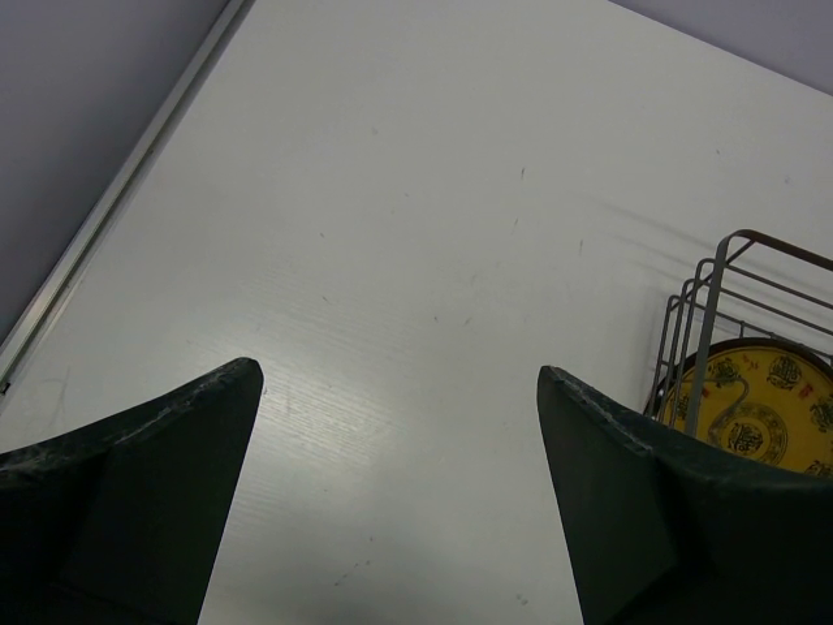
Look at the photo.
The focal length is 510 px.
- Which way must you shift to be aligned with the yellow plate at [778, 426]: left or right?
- Right
